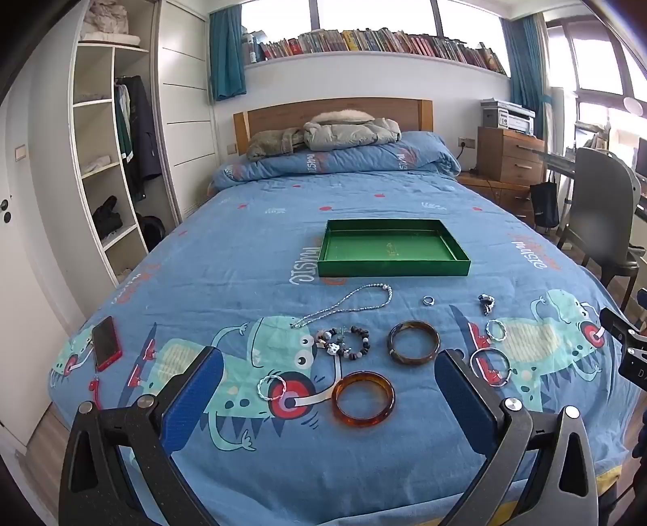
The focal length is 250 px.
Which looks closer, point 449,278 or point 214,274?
point 449,278

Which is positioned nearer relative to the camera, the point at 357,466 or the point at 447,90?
the point at 357,466

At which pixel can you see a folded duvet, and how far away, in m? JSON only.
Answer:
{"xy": [336, 162], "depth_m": 1.351}

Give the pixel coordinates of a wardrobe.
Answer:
(108, 162)

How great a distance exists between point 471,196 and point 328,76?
4.713 ft

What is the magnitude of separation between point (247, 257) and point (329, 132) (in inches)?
43.55

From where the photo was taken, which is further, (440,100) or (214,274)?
(440,100)

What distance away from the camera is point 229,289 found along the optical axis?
472 millimetres

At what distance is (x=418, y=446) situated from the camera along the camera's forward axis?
0.702ft

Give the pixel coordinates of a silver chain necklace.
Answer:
[351, 301]

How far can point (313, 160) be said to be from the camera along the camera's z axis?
1.354 meters

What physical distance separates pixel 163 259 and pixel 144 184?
1.068 m

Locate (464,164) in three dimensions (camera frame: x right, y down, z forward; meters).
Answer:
(1.173, -0.969, 1.776)

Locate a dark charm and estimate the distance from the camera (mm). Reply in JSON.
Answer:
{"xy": [486, 302], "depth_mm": 369}

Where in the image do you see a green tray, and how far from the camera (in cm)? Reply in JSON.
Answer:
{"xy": [394, 268], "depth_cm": 45.1}

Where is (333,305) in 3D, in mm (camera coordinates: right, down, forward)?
(8, 49, 415)

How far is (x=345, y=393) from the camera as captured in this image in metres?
0.286

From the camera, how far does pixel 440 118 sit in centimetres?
158.4

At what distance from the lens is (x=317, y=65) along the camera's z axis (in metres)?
1.412

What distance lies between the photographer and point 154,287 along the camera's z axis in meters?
0.520

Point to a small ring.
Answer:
(428, 300)

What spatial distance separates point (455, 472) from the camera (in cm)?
17.7

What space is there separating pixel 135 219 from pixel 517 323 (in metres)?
1.610
